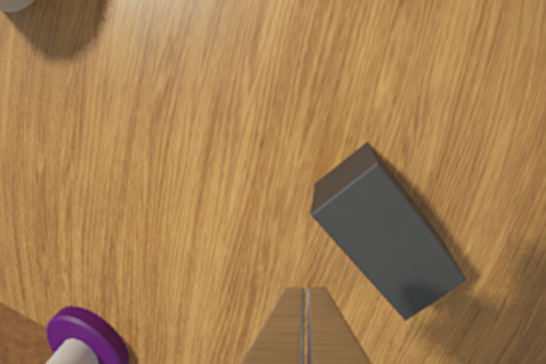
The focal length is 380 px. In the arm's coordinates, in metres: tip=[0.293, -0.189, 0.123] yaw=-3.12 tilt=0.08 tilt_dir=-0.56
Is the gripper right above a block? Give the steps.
Block: at (384, 232)
Where the gripper would land: (319, 176)
Gap right in the picture ≈ 0.036 m
Gap up in the picture ≈ -0.014 m
Picture right, in the arm's axes = (cos(yaw), sin(yaw)) = (cos(-3.12), sin(-3.12)) = (-1.000, -0.022)
Picture up, in the arm's axes = (-sin(yaw), cos(yaw)) = (0.022, -1.000)
Move = gap right * picture right + gap up * picture up = 0.036 * (-1.000, -0.022) + (-0.014) * (0.022, -1.000) = (-0.036, 0.013) m
Goal = tip + move = (0.293, -0.189) + (-0.036, 0.013) = (0.257, -0.176) m
Distance to move = sqrt((-0.036)^2 + 0.013^2) = 0.038 m
Lined up (within 0.02 m)? 0.038 >= 0.02, so no
